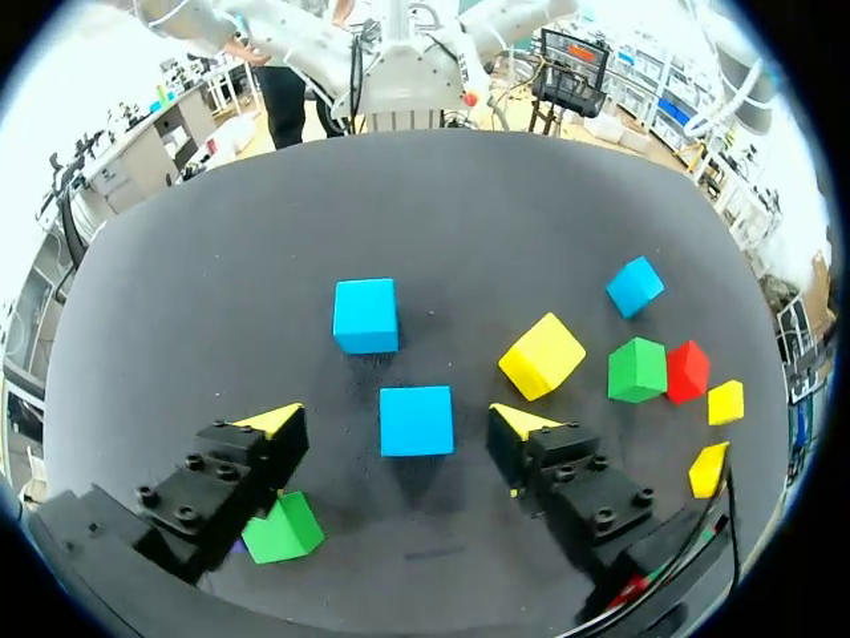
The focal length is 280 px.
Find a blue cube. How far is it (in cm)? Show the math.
Pixel: (415, 420)
Edges: (378, 423), (453, 419)
Size in pixels = sqrt((453 - 378)**2 + (423 - 419)**2) = 75 px
Real size ~ 3.2 cm
Depth = focal length * real size / size in pixels = 280 * 3.2 / 75 = 11.9 cm
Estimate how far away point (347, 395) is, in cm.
14.6
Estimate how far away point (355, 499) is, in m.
0.118
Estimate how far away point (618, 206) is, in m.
0.220
